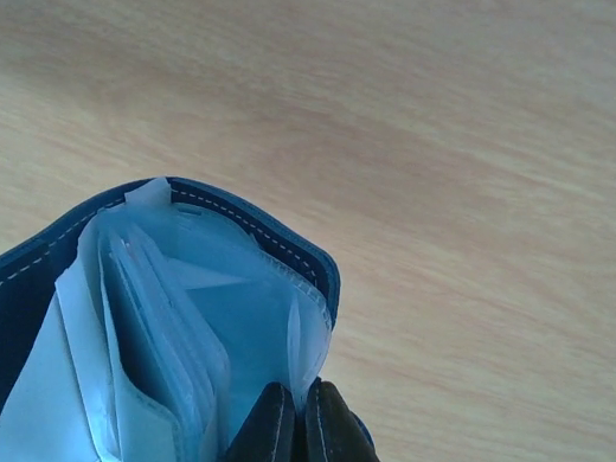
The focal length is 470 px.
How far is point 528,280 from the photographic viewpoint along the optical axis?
0.971 feet

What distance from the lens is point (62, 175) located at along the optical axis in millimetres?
270

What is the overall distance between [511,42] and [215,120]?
0.607 ft

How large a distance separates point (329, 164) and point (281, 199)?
36 millimetres

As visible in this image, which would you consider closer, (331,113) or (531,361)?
(331,113)

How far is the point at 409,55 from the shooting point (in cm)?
28.1

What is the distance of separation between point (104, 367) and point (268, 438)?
0.153 ft

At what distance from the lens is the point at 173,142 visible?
0.897ft

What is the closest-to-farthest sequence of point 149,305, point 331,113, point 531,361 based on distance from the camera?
1. point 149,305
2. point 331,113
3. point 531,361

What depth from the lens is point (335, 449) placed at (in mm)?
65

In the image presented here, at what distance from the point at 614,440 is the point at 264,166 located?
291mm

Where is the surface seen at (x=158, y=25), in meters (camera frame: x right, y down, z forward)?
(-0.087, -0.119, 0.269)

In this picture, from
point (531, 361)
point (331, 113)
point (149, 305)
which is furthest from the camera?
point (531, 361)

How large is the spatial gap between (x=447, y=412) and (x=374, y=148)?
17.4 cm

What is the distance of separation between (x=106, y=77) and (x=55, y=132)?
4.4 cm

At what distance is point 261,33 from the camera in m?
0.274

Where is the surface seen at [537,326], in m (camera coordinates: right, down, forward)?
(0.147, 0.061, 0.299)

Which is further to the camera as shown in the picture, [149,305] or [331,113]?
[331,113]

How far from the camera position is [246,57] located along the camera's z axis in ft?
0.898

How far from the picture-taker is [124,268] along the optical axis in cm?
9.0

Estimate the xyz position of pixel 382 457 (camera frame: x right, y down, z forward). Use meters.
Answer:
(0.048, 0.146, 0.297)

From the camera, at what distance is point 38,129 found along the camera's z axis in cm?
26.7
